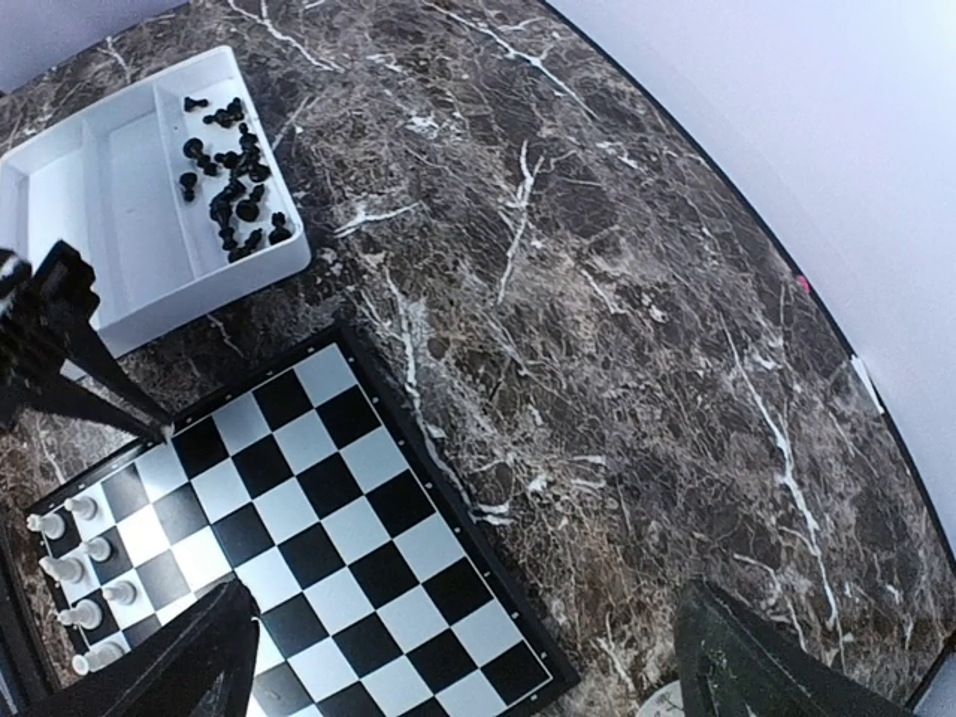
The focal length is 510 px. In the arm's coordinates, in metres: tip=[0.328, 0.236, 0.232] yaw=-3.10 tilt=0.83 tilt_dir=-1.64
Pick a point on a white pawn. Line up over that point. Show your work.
White pawn: pixel (51, 523)
Going straight down, the gripper lands at: (425, 577)
Offset right in the picture ≈ -0.256 m
Offset up in the picture ≈ 0.007 m
Picture right, in the arm's axes = (cos(yaw), sin(yaw)) = (cos(-3.10), sin(-3.10)) = (-0.999, -0.042)
Picture up, in the arm's axes = (-sin(yaw), cos(yaw)) = (0.042, -0.999)
Move = offset right × picture right + offset up × picture up = -0.256 × (-0.999, -0.042) + 0.007 × (0.042, -0.999) = (0.256, 0.004) m
Target = tip + move = (0.328, 0.236) + (0.256, 0.004) = (0.584, 0.240) m
Distance to move = √(0.256² + 0.004²) = 0.256 m
Lined up before the move (within 0.02 m)? 0.256 ≥ 0.02, so no
